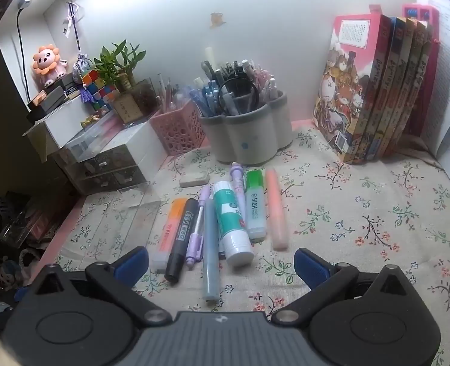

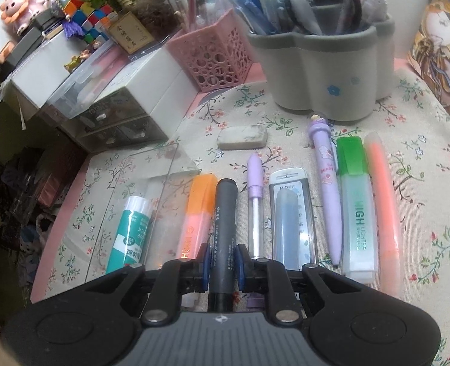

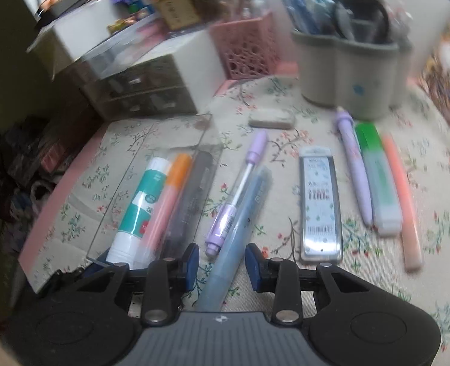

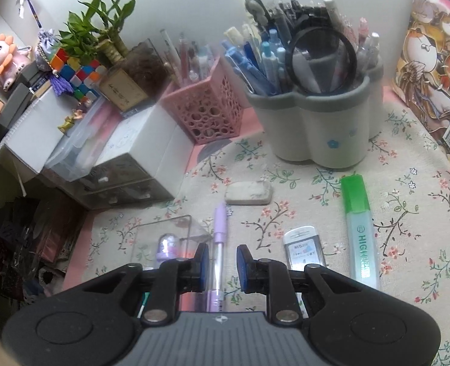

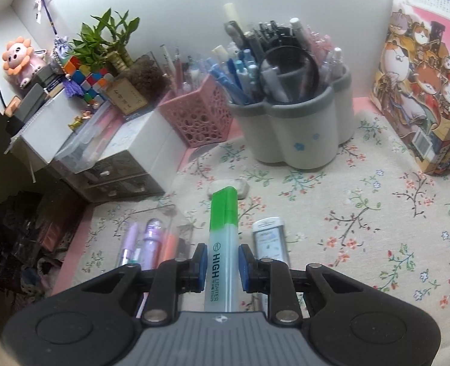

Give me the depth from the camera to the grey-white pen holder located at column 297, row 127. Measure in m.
Roughly 0.204m
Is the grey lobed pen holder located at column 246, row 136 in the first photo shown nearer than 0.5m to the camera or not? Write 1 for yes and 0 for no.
1
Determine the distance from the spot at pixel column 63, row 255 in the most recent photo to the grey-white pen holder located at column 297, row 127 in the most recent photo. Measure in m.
Roughly 0.652m
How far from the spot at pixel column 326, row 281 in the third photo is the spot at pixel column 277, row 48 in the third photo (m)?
Roughly 0.362m
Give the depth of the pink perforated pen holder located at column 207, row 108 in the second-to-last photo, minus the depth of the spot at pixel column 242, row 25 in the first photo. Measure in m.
-0.060m
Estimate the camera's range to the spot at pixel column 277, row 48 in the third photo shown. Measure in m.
Roughly 0.317m
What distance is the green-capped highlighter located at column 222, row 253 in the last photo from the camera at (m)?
Roughly 0.137m
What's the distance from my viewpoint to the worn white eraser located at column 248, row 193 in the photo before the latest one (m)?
Roughly 0.236m
